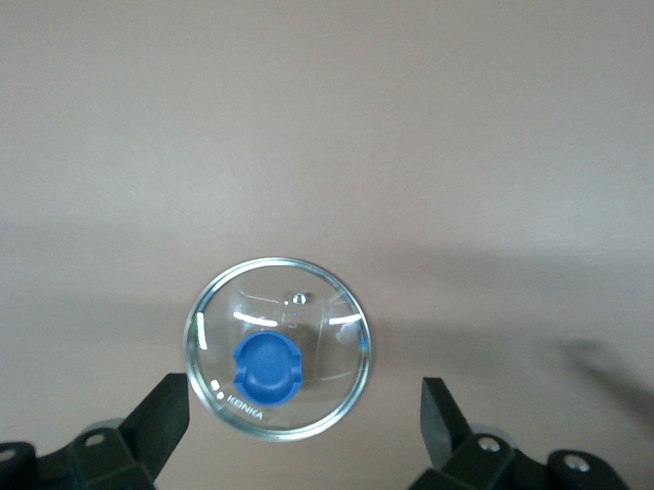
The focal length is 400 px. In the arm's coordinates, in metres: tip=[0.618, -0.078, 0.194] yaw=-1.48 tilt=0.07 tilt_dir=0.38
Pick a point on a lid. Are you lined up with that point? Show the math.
Lid: at (278, 336)
Going straight down, the gripper lands at: (324, 313)
Error right in the picture: about -0.034 m
Error up in the picture: about -0.009 m
Picture right, in the arm's axes = (cos(yaw), sin(yaw)) = (cos(-1.48), sin(-1.48)) = (0.091, -0.996)
Picture up, in the arm's axes = (-sin(yaw), cos(yaw)) = (0.996, 0.091)
Move = error right * picture right + error up * picture up = -0.034 * (0.091, -0.996) + (-0.009) * (0.996, 0.091) = (-0.012, 0.033) m
Target = tip + move = (0.618, -0.078) + (-0.012, 0.033) = (0.606, -0.045) m
Distance to move = sqrt((-0.012)^2 + 0.033^2) = 0.035 m
Lined up (within 0.02 m)? 0.035 >= 0.02, so no
